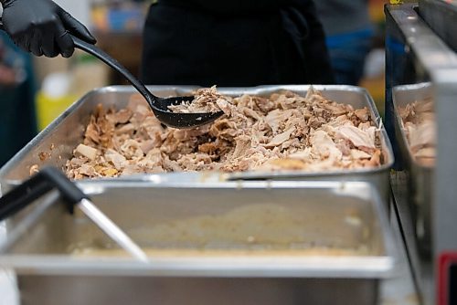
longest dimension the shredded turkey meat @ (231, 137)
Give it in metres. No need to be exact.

0.5 metres

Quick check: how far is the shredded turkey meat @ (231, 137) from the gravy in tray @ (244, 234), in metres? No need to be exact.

0.3 metres

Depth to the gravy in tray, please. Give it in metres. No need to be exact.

1.4 metres

